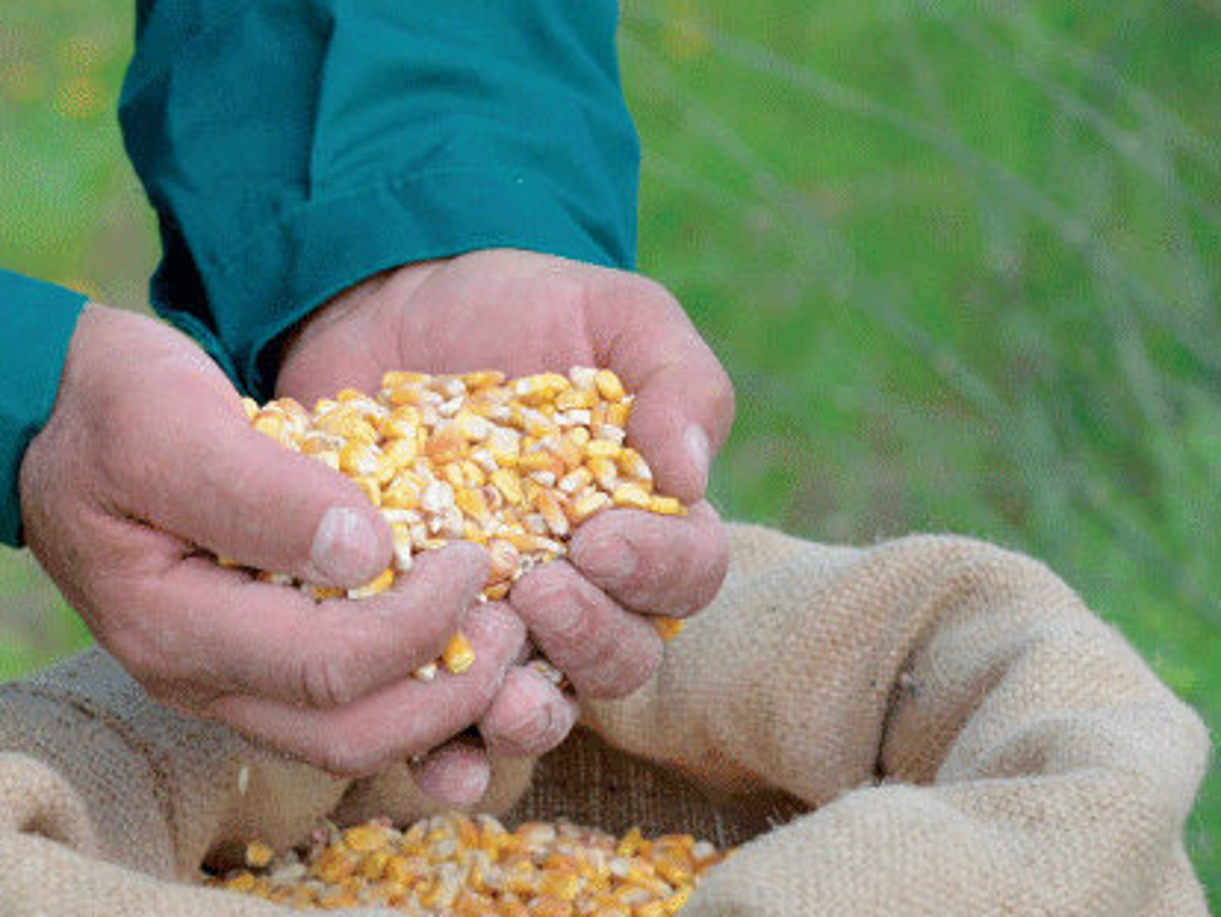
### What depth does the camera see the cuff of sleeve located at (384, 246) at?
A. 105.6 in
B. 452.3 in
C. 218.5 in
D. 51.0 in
D.

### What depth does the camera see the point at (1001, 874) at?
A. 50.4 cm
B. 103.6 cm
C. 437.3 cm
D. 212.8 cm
B.

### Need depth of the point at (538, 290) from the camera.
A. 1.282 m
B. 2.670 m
A.

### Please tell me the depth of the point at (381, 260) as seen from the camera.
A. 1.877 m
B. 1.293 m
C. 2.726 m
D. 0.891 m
B.

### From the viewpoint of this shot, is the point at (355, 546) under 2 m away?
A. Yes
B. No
A.

